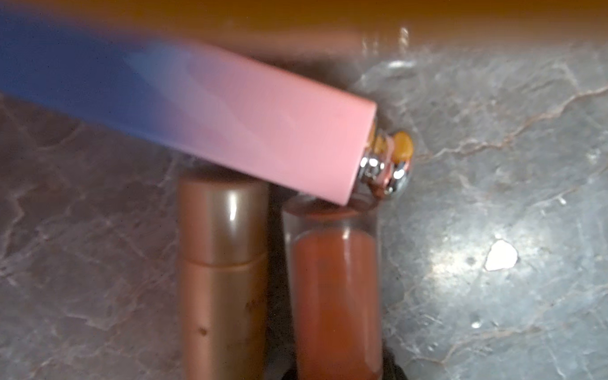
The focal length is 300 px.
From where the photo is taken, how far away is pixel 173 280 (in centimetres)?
9.2

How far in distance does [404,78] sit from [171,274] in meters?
0.081

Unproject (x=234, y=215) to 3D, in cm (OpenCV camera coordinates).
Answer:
(-1.4, 0.5, 6.7)

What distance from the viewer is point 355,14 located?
0.228 ft

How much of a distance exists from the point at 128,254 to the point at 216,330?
0.123 ft

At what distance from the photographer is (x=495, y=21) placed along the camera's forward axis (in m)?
0.066

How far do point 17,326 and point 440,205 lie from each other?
0.430ft

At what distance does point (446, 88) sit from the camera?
0.233ft

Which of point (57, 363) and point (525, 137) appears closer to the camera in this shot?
point (525, 137)

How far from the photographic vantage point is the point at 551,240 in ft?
0.246

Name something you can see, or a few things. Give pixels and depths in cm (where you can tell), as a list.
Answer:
- clear red-brown lipstick [336,306]
- pink-to-blue lipstick [219,117]: 6.0 cm
- brown lipstick [221,306]: 7.0 cm
- table [569,269]: 7.6 cm

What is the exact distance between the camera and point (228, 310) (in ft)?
0.232

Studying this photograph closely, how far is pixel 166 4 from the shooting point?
76 millimetres

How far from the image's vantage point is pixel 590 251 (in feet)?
0.243

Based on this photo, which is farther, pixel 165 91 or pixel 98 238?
pixel 98 238

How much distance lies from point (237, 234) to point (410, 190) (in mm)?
45

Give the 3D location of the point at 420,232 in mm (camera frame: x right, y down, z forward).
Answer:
(32, 11, 79)

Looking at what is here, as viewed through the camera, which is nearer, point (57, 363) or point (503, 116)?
point (503, 116)
